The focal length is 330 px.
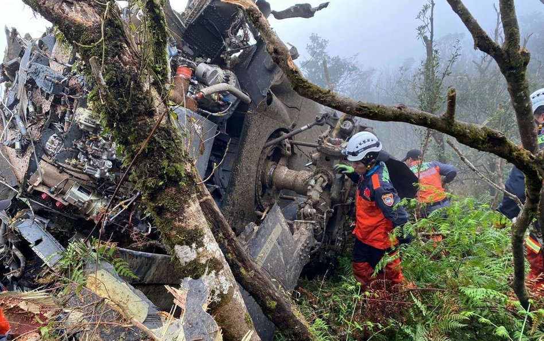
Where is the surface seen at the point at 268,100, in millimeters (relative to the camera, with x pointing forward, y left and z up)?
(5242, 59, 1112)

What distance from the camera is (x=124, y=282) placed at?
8.71 feet

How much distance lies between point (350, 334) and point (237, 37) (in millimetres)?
4106

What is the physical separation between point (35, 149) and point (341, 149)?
12.3 ft

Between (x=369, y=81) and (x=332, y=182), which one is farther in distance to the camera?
(x=369, y=81)

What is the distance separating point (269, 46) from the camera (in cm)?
151

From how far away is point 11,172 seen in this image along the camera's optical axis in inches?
147

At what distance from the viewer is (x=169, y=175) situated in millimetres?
2377

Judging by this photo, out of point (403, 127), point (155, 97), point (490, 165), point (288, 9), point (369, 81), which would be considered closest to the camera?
point (155, 97)

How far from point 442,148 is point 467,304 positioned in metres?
7.54

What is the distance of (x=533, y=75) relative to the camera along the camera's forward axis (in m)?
18.1

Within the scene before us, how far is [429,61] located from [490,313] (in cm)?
712

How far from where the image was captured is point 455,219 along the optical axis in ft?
9.40

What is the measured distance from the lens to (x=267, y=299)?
2633mm

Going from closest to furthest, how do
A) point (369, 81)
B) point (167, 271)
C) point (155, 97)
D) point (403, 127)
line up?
1. point (155, 97)
2. point (167, 271)
3. point (403, 127)
4. point (369, 81)

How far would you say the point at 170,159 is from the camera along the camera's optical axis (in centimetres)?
240

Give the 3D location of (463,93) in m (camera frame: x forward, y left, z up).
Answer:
(15.25, -8.84, 3.55)

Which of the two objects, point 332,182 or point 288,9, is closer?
point 332,182

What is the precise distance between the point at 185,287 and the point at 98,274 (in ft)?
3.12

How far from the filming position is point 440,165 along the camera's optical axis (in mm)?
5098

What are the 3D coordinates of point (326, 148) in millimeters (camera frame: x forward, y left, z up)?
(4699, -772, 319)

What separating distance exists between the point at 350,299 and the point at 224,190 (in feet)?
7.37

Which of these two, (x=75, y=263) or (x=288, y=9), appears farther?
(x=288, y=9)
